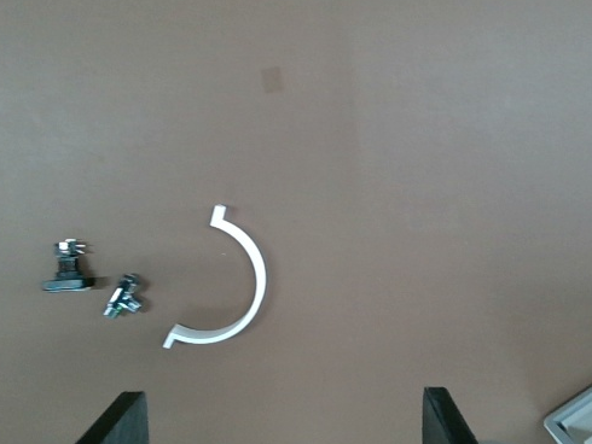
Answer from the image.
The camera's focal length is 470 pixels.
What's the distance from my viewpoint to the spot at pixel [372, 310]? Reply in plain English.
The spot at pixel [372, 310] is at a depth of 0.603m.
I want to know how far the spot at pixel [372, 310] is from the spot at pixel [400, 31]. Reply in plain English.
The segment joining the spot at pixel [372, 310] and the spot at pixel [400, 31] has a length of 0.348m.
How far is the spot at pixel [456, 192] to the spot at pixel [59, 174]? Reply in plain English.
Straight-line distance, the spot at pixel [456, 192] to the spot at pixel [59, 174]: 0.499m.
